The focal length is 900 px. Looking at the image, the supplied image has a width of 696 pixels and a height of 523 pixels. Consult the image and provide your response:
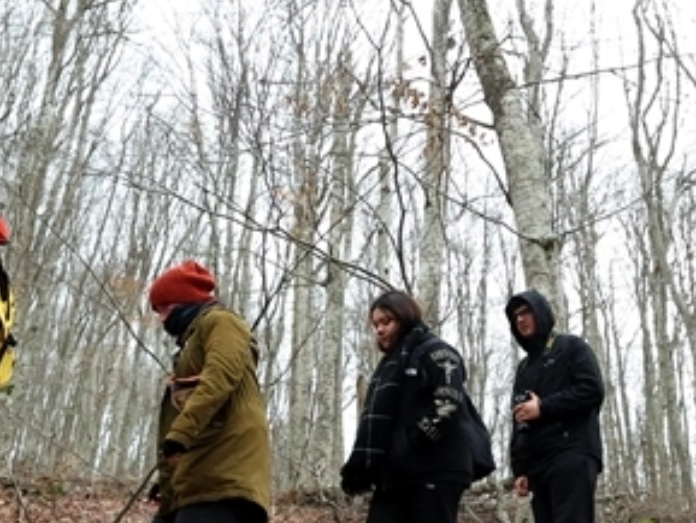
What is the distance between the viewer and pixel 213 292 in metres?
4.07

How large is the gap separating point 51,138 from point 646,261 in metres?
14.5

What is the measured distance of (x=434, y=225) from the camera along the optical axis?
32.0ft

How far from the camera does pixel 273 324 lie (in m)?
21.3

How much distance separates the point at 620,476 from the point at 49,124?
61.1 feet

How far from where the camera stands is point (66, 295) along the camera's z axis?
92.1 ft

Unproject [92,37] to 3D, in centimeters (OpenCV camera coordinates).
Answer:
(-424, -378, 1548)

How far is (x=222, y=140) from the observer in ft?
54.9

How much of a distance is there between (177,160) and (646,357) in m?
12.3

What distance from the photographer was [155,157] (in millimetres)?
20914

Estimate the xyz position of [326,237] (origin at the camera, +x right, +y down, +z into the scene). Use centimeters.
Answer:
(-28, -36, 1327)

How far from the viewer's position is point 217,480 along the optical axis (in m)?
3.60

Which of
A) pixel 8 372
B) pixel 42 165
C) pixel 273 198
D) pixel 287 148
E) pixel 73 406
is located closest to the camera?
pixel 8 372

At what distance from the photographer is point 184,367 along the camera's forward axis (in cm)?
382

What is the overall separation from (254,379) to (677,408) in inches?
688

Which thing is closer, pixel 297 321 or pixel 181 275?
pixel 181 275

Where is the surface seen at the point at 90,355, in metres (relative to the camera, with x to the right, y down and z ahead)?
(-6.03, 2.21, 22.01)

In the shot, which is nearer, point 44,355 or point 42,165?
point 42,165

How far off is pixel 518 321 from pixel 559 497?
100 centimetres

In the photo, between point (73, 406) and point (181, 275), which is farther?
point (73, 406)

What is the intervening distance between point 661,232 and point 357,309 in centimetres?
893

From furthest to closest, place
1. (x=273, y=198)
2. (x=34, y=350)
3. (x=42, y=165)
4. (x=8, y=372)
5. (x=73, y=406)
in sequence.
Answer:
(x=73, y=406) → (x=34, y=350) → (x=42, y=165) → (x=273, y=198) → (x=8, y=372)

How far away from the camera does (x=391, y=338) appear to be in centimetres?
451
